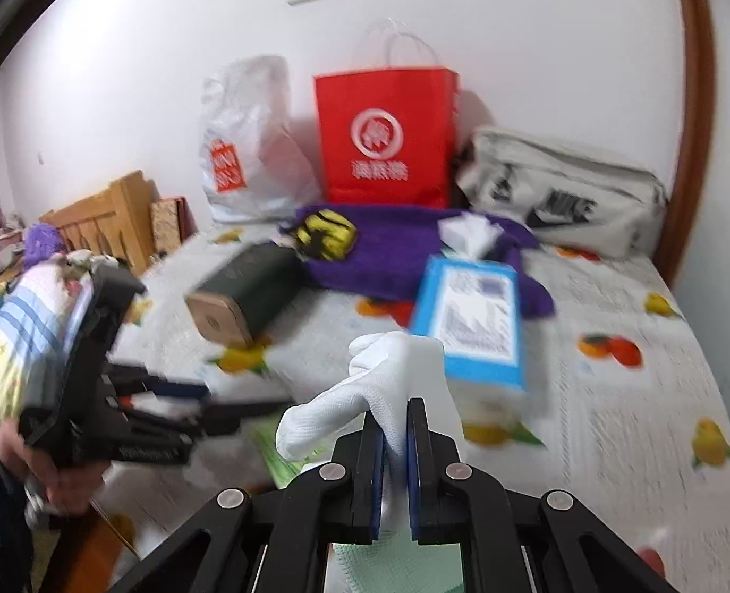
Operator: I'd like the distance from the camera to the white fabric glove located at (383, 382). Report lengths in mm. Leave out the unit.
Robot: 117
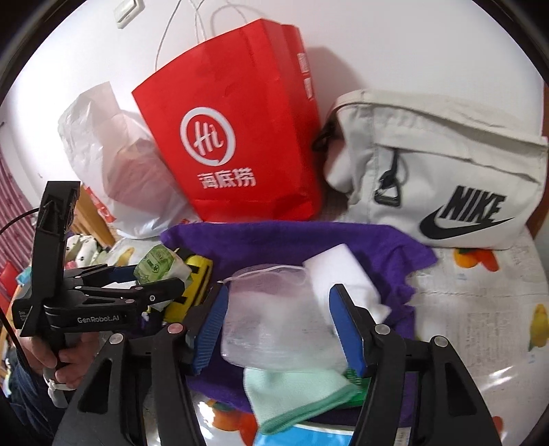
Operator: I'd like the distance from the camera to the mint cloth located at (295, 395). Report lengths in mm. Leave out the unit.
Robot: 113
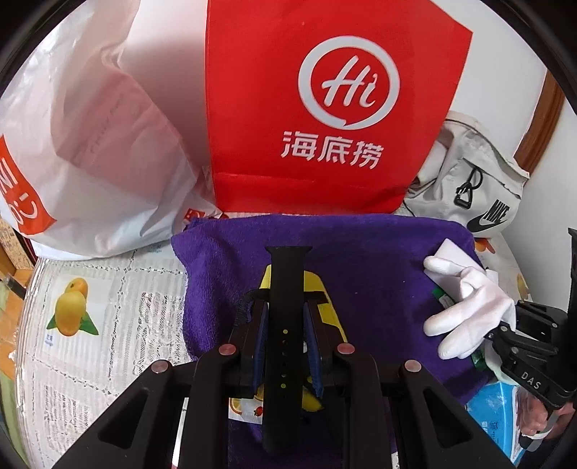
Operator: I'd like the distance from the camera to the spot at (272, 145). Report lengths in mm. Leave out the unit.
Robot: 178
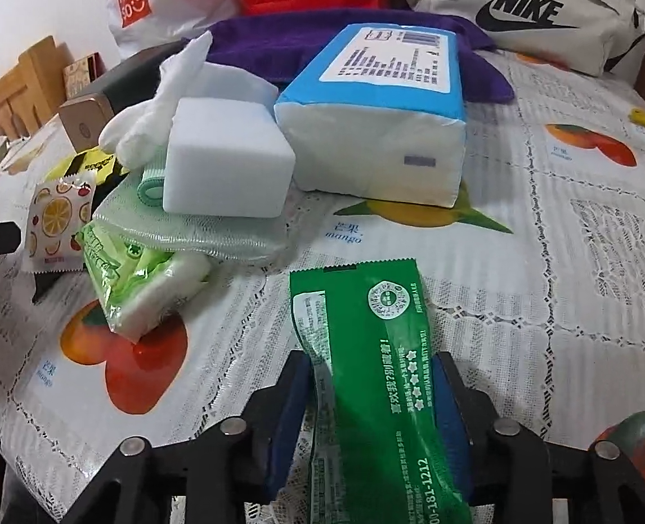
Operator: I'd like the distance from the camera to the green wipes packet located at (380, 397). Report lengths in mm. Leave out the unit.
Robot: 109
